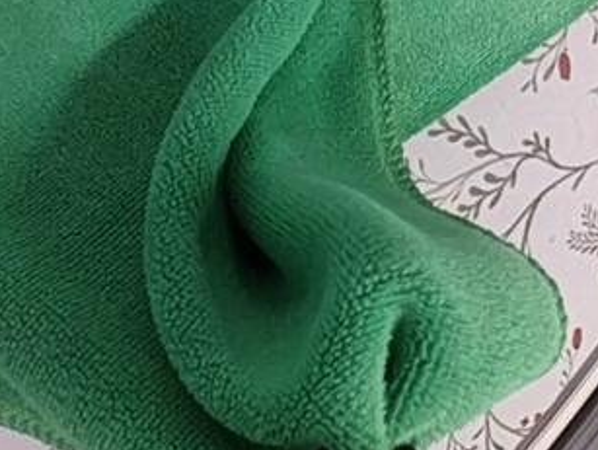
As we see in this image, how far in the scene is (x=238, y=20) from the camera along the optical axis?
0.156 meters

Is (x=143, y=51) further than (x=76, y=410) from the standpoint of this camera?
Yes

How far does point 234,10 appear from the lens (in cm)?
16.2

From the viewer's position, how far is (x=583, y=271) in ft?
0.775

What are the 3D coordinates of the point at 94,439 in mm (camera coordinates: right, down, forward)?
(-43, 46, 132)

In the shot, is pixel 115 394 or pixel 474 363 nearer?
pixel 474 363

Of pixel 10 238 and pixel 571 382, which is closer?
pixel 10 238

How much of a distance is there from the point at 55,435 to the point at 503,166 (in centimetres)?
16.0

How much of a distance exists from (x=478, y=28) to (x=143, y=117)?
111mm

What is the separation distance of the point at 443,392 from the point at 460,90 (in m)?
0.128

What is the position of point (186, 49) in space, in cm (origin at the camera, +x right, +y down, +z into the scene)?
(-2.8, -4.3, 15.9)

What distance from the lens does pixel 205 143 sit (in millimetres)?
142

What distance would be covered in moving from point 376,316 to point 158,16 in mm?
101

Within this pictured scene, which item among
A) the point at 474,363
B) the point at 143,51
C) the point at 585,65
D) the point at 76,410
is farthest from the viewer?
the point at 585,65

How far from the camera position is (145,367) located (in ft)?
0.453

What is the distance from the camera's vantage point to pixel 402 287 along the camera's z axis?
95mm

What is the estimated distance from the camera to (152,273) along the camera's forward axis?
0.131 meters

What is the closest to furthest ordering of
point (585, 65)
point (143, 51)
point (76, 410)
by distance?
point (76, 410) → point (143, 51) → point (585, 65)

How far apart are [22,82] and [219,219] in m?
0.057

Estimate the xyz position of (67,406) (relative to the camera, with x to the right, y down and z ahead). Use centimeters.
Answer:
(-4.9, 3.9, 13.3)

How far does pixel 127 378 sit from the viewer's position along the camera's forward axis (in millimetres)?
136

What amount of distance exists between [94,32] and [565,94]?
6.49 inches

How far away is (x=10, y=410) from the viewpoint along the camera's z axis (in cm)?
15.1
